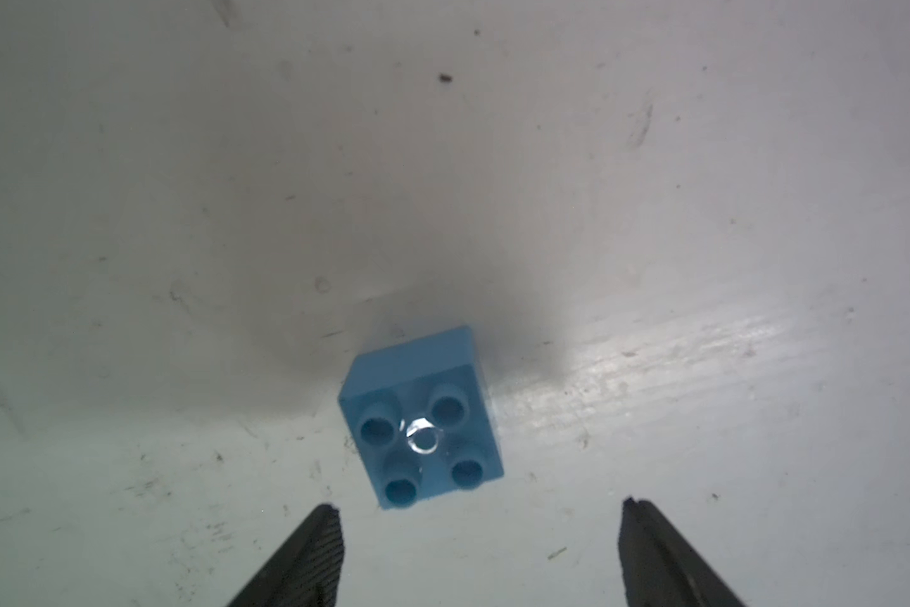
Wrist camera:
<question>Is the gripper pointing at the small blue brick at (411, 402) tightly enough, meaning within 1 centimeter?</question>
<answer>nope</answer>
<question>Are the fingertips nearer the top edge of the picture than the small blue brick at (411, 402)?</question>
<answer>nope</answer>
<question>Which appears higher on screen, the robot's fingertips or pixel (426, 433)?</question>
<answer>pixel (426, 433)</answer>
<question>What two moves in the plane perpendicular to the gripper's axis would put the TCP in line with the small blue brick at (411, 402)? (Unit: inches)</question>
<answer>left: 0.7 / up: 0.9</answer>
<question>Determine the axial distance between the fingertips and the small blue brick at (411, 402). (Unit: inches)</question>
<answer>0.5</answer>
